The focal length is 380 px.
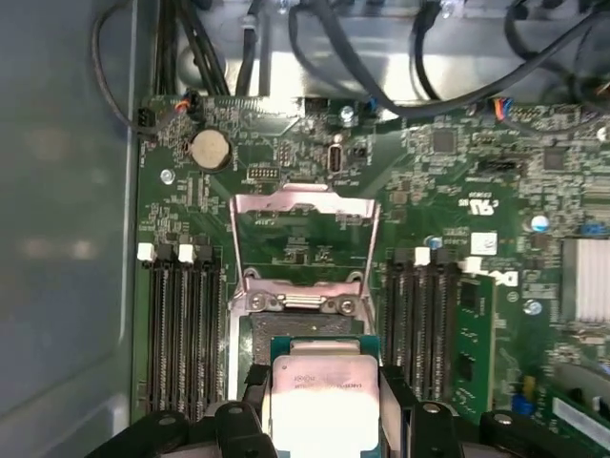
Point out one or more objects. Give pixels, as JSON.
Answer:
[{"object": "cpu cover", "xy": [305, 196]}]

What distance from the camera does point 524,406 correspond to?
0.614 feet

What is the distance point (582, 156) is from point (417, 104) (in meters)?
0.090

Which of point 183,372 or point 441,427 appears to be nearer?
point 441,427

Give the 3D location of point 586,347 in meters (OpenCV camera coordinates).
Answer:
(0.148, 0.060, 0.195)

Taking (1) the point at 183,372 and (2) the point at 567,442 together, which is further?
(1) the point at 183,372

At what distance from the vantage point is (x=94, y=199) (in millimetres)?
169

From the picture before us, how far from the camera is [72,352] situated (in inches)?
6.13

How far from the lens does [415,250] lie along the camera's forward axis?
18.1cm

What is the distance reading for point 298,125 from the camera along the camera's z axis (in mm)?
201

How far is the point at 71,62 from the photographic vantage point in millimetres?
148

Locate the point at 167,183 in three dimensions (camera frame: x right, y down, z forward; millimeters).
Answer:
(-72, -26, 202)

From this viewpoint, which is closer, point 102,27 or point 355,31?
point 102,27

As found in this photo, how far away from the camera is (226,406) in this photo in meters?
0.112

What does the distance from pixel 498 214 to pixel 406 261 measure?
0.059 meters

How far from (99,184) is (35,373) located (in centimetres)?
8.2

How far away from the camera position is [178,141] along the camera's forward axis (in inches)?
7.97

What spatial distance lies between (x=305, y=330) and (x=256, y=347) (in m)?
0.027
